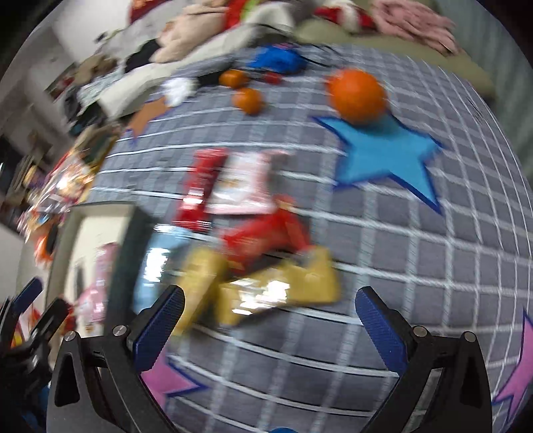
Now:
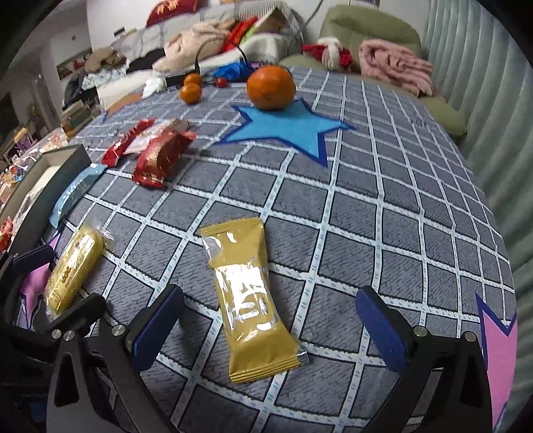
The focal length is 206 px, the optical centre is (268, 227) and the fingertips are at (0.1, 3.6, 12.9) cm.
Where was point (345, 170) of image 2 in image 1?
[458, 217]
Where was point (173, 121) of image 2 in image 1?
[261, 155]
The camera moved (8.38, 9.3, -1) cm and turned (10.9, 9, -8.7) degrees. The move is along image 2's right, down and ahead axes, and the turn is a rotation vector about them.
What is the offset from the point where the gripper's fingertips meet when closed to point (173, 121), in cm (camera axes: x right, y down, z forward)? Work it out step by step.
In image 1: (261, 155)
Lens distortion: too large to triangulate
Depth ≈ 19.4 cm
Right of the camera ≈ -11.0 cm
Down from the camera ≈ -12.2 cm
From the fingertips = (right, down, depth) - fingertips = (-11.0, -12.2, 19.4) - (0.1, 3.6, 12.9) = (-11.1, -15.8, 6.5) cm
Is that point where the fingertips would close? no
